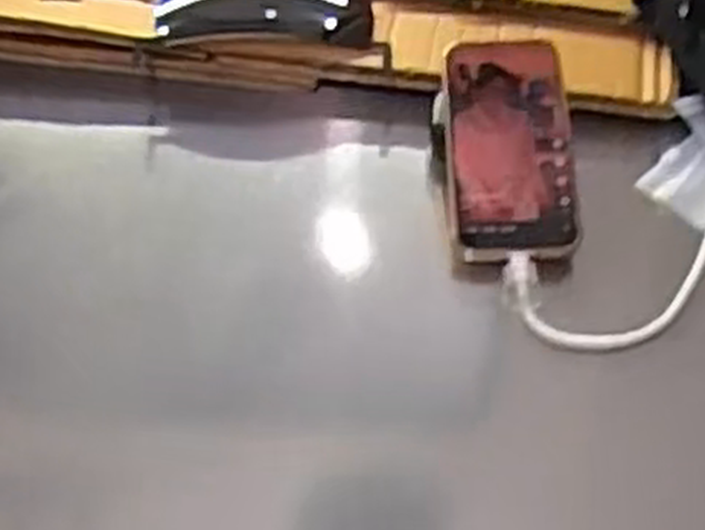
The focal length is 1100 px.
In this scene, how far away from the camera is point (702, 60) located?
2.633 feet

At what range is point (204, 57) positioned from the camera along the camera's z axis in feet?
2.469

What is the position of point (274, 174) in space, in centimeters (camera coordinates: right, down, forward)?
(-5.1, -5.9, 71.6)

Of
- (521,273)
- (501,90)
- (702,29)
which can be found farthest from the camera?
(702,29)

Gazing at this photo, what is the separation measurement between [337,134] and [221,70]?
0.307 ft

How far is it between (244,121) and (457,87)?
155mm

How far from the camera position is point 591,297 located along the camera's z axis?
650 millimetres

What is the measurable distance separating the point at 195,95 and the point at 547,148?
0.253 m

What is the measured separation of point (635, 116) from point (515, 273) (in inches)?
6.19

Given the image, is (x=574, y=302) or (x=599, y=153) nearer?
(x=574, y=302)

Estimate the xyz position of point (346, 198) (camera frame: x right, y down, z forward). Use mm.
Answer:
(-4, -43, 715)

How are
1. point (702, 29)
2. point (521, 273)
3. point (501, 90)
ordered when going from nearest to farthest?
point (521, 273) → point (501, 90) → point (702, 29)

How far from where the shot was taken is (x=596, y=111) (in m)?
0.735

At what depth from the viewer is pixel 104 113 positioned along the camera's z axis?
79.3 centimetres

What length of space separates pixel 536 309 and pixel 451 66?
181mm

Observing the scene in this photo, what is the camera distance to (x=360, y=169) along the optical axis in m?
0.727

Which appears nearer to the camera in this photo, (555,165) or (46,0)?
(555,165)

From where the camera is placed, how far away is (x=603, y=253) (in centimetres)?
67.4

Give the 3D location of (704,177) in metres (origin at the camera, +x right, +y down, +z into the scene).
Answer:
(0.219, -0.055, 0.706)

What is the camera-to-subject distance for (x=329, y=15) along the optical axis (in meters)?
0.821

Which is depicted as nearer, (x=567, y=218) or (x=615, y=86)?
(x=567, y=218)

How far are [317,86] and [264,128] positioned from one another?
0.049 metres

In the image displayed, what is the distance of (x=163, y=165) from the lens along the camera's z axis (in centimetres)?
71.1
